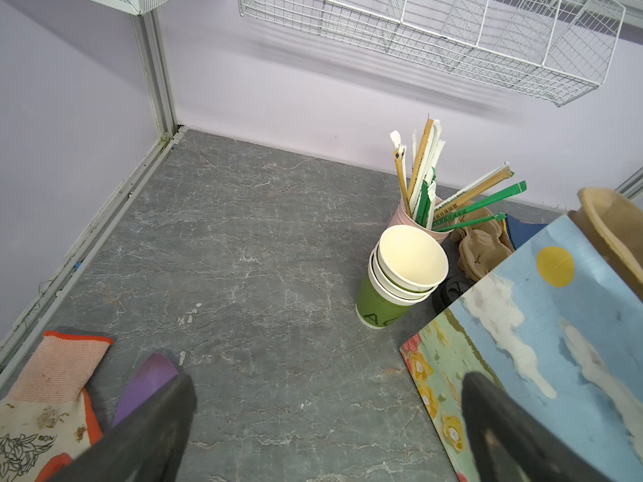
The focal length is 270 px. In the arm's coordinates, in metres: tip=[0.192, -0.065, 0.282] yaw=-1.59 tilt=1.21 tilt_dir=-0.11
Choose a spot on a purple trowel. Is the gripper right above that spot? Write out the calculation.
Purple trowel: at (148, 378)
Going straight down, the gripper lands at: (262, 465)
Offset right in the picture ≈ -0.139 m
Offset up in the picture ≈ 0.072 m
Picture right, in the arm's axes = (cos(yaw), sin(yaw)) = (cos(-1.59), sin(-1.59)) = (-0.019, -1.000)
Picture up, in the arm's axes = (-sin(yaw), cos(yaw)) = (1.000, -0.019)
Move = offset right × picture right + offset up × picture up = -0.139 × (-0.019, -1.000) + 0.072 × (1.000, -0.019) = (0.075, 0.138) m
Target = tip + move = (0.192, -0.065) + (0.075, 0.138) = (0.267, 0.073) m
Distance to move = √(0.075² + 0.138²) = 0.157 m
Lined up (within 0.02 m)? 0.157 ≥ 0.02, so no
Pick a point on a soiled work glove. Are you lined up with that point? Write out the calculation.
Soiled work glove: at (40, 401)
Going straight down, the gripper lands at: (262, 465)
Offset right in the picture ≈ -0.233 m
Offset up in the picture ≈ 0.048 m
Picture right, in the arm's axes = (cos(yaw), sin(yaw)) = (cos(-1.59), sin(-1.59)) = (-0.019, -1.000)
Picture up, in the arm's axes = (-sin(yaw), cos(yaw)) = (1.000, -0.019)
Move = offset right × picture right + offset up × picture up = -0.233 × (-0.019, -1.000) + 0.048 × (1.000, -0.019) = (0.052, 0.232) m
Target = tip + move = (0.192, -0.065) + (0.052, 0.232) = (0.244, 0.167) m
Distance to move = √(0.052² + 0.232²) = 0.238 m
Lined up (within 0.02 m)? 0.238 ≥ 0.02, so no
